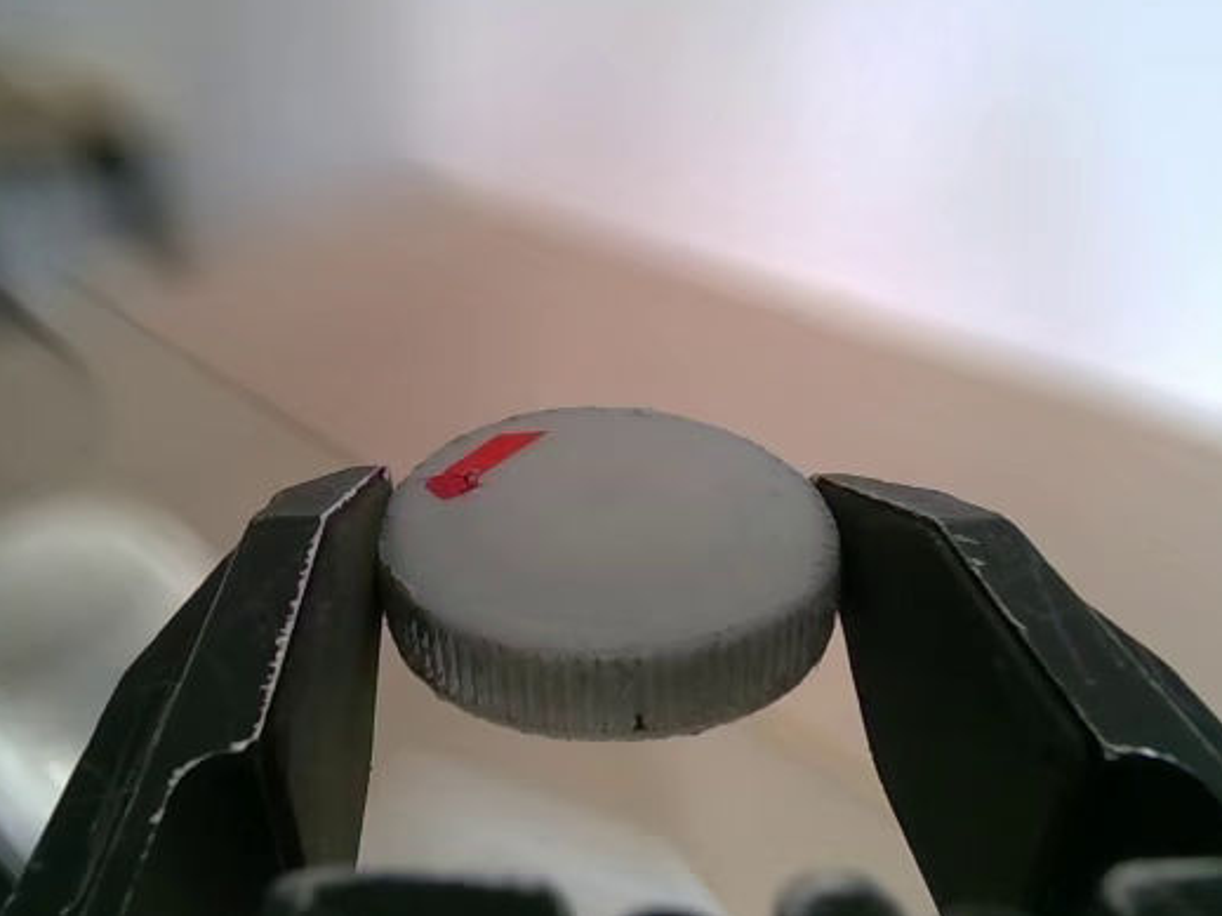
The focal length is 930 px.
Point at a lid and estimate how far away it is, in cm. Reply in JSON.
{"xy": [606, 566], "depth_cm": 9.0}
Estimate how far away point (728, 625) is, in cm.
8.0
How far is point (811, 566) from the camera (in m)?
0.09
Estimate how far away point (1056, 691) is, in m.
0.06
